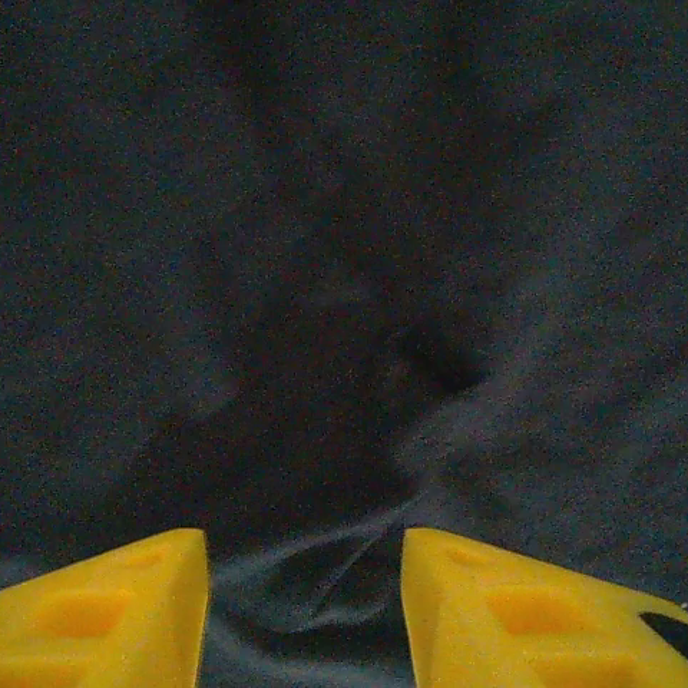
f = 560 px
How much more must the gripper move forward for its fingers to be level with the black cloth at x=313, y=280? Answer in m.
roughly 0.081m

